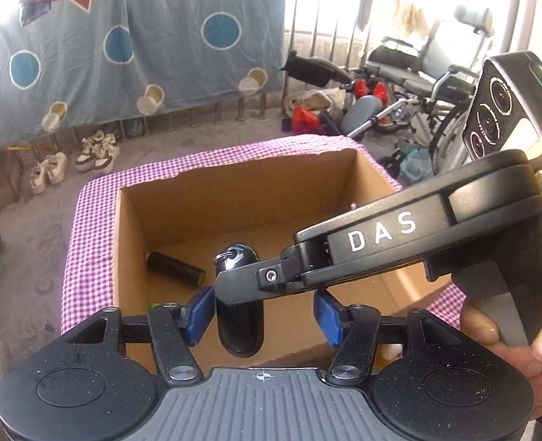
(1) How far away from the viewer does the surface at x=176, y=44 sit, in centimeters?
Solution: Approximately 108.1 cm
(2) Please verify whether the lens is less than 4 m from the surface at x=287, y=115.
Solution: Yes
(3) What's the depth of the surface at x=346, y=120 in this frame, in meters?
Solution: Approximately 1.038 m
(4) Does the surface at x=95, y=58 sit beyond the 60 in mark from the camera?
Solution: No
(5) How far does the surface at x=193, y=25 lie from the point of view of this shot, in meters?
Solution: Approximately 1.044 m
